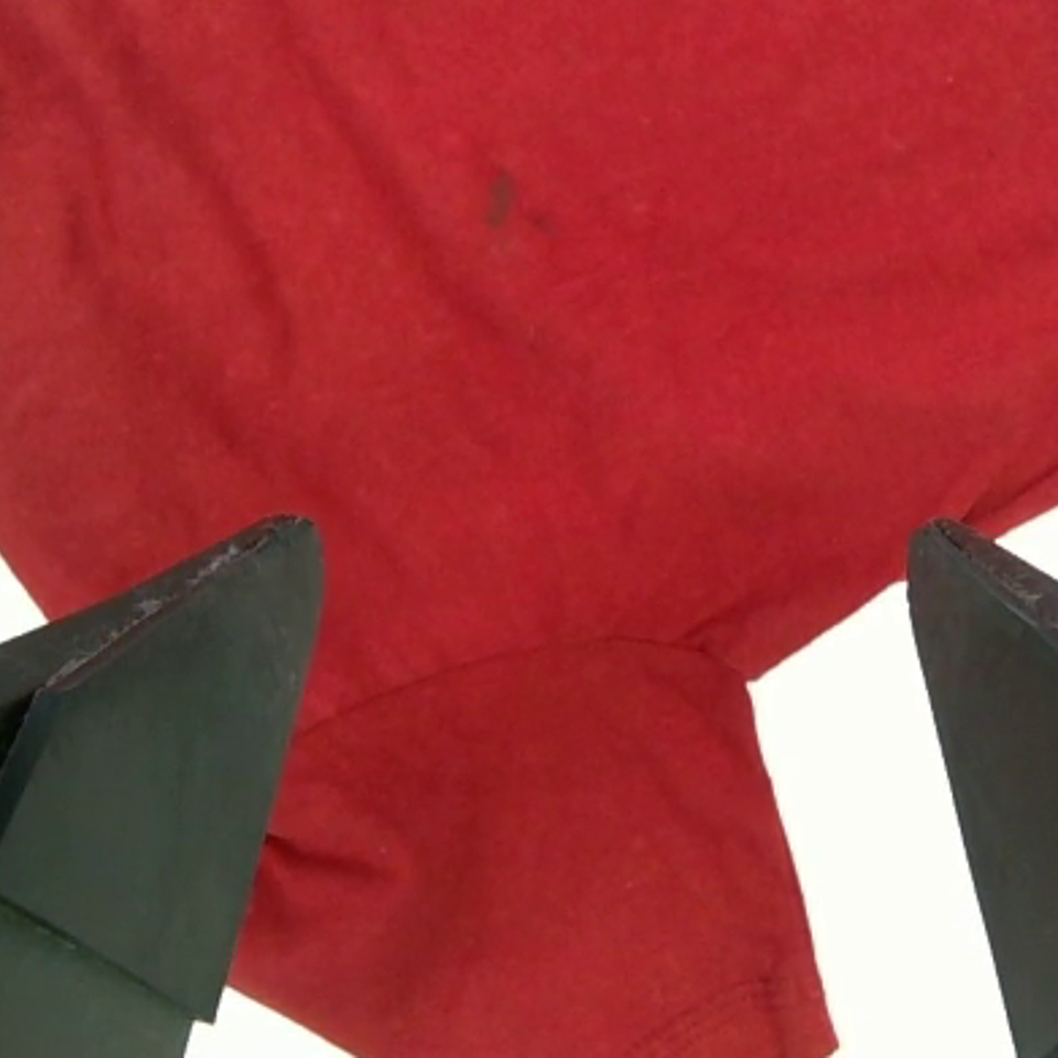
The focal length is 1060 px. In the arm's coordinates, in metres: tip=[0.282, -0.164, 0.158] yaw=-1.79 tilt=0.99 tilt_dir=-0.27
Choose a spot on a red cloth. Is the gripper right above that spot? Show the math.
Red cloth: at (610, 185)
Spot straight below the gripper: (599, 533)
Error right in the image ≈ 0.004 m
Error up in the image ≈ 0.097 m
Image right, in the arm's axes = (cos(yaw), sin(yaw)) = (cos(-1.79), sin(-1.79)) = (-0.217, -0.976)
Image up, in the arm's axes = (-sin(yaw), cos(yaw)) = (0.976, -0.217)
Move = error right × image right + error up × image up = 0.004 × (-0.217, -0.976) + 0.097 × (0.976, -0.217) = (0.094, -0.025) m
Goal = tip + move = (0.282, -0.164) + (0.094, -0.025) = (0.376, -0.189) m
Length of the move = √(0.094² + (-0.025)²) = 0.097 m
Lined up (within 0.02 m)? 0.097 ≥ 0.02, so no
